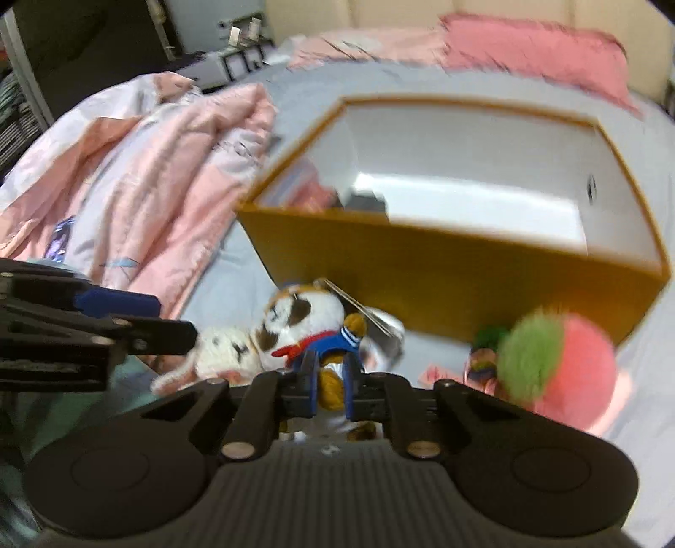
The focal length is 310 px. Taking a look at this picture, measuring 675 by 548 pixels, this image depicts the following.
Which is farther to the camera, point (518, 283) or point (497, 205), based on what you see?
point (497, 205)

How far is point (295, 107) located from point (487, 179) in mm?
533

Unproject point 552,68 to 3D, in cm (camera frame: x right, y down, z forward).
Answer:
(68.6, -67.9, 62.1)

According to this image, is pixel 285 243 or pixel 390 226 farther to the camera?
pixel 285 243

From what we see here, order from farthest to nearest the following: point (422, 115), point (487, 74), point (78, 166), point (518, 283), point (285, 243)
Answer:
point (487, 74), point (78, 166), point (422, 115), point (285, 243), point (518, 283)

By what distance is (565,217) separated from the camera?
28.8 cm

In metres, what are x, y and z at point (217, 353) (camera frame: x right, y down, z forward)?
(-0.086, 0.051, 0.221)

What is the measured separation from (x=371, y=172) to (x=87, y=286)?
0.360 meters

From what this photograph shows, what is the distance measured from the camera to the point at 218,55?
46.46 inches

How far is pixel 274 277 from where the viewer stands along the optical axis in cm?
27.6

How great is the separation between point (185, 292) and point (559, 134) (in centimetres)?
45.4

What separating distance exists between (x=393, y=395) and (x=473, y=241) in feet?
0.356

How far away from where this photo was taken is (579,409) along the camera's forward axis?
0.422 ft

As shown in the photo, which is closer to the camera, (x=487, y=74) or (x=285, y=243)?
(x=285, y=243)

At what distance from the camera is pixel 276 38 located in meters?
1.258

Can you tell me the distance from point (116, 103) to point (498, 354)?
2.082 ft

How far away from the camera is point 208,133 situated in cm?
39.1

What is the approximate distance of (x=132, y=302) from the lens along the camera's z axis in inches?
6.82

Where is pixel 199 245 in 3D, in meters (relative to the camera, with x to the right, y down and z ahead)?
(-0.164, -0.049, 0.363)

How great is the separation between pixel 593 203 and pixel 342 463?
0.352m

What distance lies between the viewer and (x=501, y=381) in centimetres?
16.8

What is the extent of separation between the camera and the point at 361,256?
8.06 inches

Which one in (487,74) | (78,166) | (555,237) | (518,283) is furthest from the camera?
(487,74)
